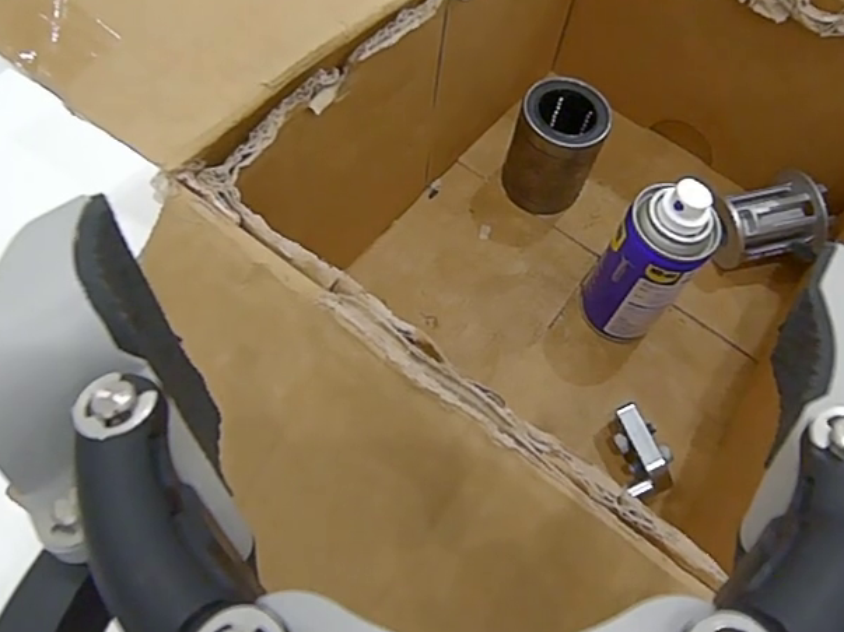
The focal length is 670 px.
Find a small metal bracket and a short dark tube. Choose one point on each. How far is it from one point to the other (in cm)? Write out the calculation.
Small metal bracket: at (641, 450), depth ≈ 32.3 cm
Short dark tube: at (560, 146), depth ≈ 35.9 cm
Gap across the image ≈ 15.6 cm
Depth gap = 35.9 - 32.3 = 3.6 cm
Straight-line distance = √(gap across the image² + depth gap²) = √(15.6² + 3.6²) = 16.0 cm
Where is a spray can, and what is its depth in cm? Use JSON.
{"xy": [652, 260], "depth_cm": 31.1}
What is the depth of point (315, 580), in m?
0.20
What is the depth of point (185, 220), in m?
0.21
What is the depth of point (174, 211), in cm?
20.8
